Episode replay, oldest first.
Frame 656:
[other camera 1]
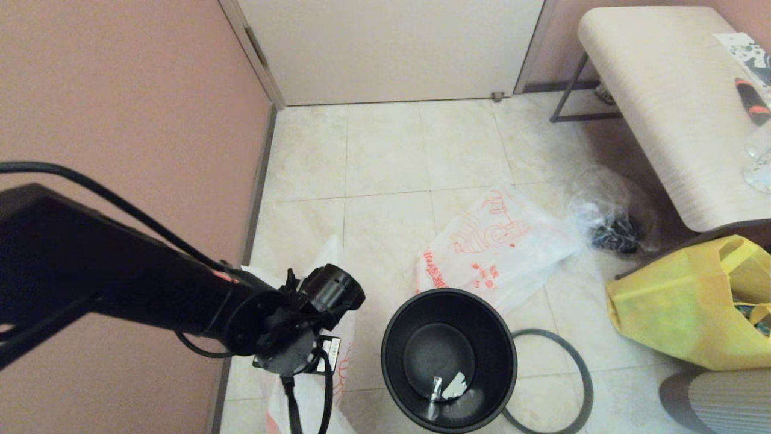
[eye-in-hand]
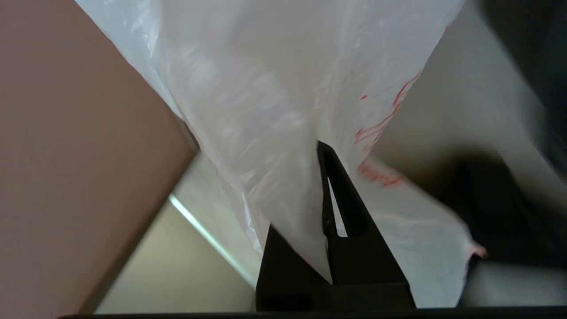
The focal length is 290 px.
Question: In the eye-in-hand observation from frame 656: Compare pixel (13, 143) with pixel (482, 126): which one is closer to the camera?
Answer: pixel (13, 143)

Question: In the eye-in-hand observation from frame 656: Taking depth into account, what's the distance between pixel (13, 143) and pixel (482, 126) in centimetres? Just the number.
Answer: 65.7

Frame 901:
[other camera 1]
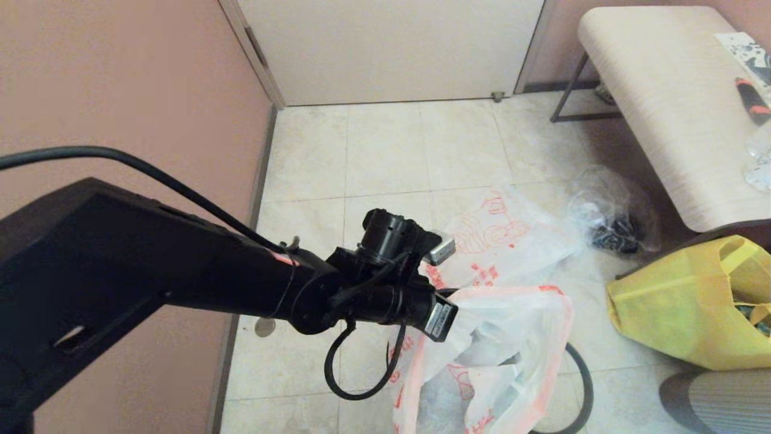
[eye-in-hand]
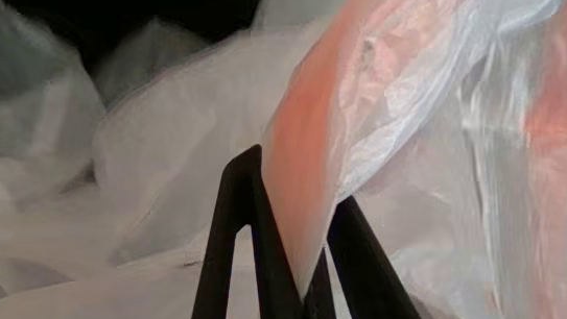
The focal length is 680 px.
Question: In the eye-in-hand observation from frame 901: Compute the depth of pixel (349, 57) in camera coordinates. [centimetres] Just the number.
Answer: 11.9

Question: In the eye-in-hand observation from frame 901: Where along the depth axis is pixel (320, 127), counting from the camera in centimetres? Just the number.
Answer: 11.5

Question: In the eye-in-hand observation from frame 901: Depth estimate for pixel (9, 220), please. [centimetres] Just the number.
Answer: 20.3

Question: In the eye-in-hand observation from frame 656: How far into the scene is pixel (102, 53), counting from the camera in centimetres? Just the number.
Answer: 48.1

